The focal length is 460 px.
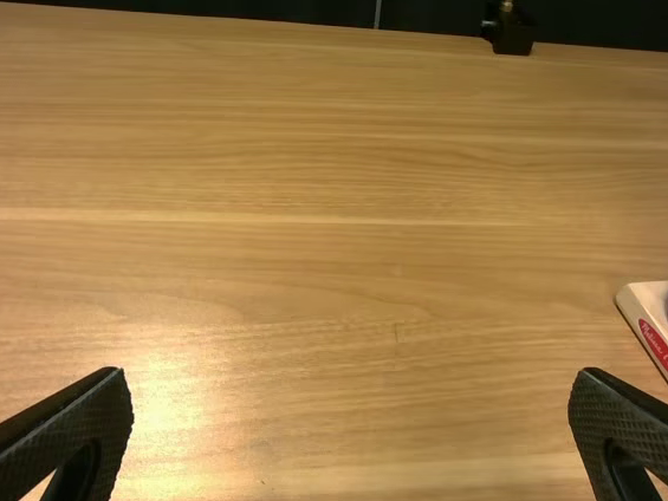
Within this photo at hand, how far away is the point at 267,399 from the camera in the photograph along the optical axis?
220 millimetres

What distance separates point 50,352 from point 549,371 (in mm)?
253

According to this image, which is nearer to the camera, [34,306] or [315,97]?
[34,306]

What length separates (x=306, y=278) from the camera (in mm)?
274

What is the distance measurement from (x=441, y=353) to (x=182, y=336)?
0.14 metres

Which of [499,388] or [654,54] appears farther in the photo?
[654,54]

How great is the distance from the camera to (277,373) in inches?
9.06

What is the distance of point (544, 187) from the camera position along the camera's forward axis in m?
0.36

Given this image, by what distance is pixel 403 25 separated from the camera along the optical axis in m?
0.57

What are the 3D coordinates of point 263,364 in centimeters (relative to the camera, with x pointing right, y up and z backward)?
(-3.5, -5.7, -23.3)

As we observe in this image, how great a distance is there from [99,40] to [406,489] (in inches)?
19.61

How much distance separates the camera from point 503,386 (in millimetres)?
235

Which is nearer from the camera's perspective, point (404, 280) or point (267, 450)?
point (267, 450)

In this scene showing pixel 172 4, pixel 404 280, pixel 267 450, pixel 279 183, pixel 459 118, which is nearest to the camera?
pixel 267 450

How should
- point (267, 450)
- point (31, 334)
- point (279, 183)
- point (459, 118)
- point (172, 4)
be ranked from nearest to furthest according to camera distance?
point (267, 450)
point (31, 334)
point (279, 183)
point (459, 118)
point (172, 4)

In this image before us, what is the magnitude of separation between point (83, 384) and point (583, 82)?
0.58m

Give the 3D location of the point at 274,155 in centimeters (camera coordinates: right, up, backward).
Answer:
(-4.6, 7.4, -35.7)

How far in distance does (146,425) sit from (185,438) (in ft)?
0.06

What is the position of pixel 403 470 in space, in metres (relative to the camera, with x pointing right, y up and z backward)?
(0.030, -0.096, -0.203)

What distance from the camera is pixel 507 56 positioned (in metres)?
0.54

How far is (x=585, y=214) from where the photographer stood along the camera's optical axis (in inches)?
13.43

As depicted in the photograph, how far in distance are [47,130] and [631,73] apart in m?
0.62

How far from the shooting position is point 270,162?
350 mm
